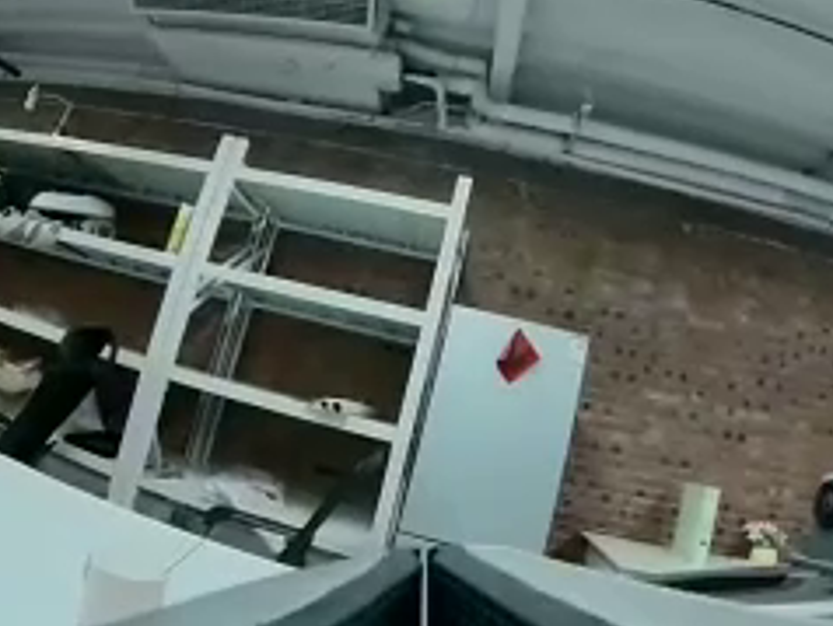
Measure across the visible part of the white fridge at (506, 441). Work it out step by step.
Real size ≈ 51.1 cm
Edges: (425, 423), (565, 455)
Size in the image = √((565 - 425)² + (455 - 423)²) = 144 px
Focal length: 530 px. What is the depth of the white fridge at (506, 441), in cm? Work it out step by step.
Depth = focal length × real size / size in the image = 530 × 51.1 / 144 = 188.1 cm
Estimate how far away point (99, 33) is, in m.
3.001
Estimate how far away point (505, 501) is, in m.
1.761
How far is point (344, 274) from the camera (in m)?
2.608
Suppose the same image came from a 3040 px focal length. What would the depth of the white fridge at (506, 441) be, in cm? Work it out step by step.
Depth = focal length × real size / size in the image = 3040 × 51.1 / 144 = 1078.8 cm
